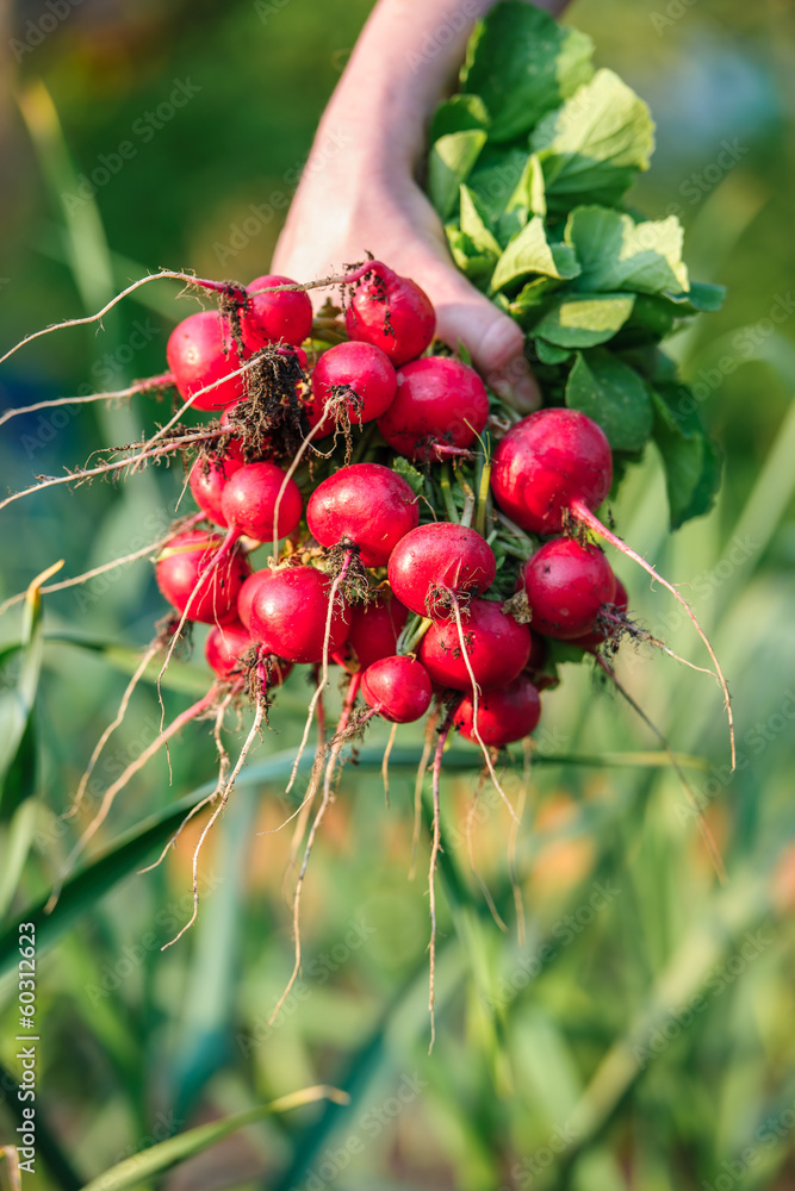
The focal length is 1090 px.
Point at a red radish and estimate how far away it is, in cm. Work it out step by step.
Position in the image: (570, 487)
Edge pixels: (516, 426), (734, 762)
Size in pixels = sqrt((734 - 516)^2 + (762 - 426)^2) = 401 px
Actual size: about 11.1 cm
Depth = focal length * actual size / size in pixels = 1090 * 11.1 / 401 = 30.2 cm
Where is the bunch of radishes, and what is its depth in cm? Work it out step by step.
Position in the image: (383, 515)
Edge pixels: (182, 322), (547, 675)
Size in pixels = sqrt((547 - 182)^2 + (675 - 322)^2) = 508 px
Actual size: about 13.8 cm
Depth = focal length * actual size / size in pixels = 1090 * 13.8 / 508 = 29.6 cm
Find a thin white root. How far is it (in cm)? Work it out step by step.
Position in the image: (433, 889)
Edge pixels: (428, 1053), (445, 724)
Size in pixels = sqrt((445 - 428)^2 + (1053 - 724)^2) = 329 px
Actual size: about 8.7 cm
Depth = focal length * actual size / size in pixels = 1090 * 8.7 / 329 = 28.8 cm
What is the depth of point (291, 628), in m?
0.286
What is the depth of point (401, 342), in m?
0.303
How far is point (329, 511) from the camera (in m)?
0.284
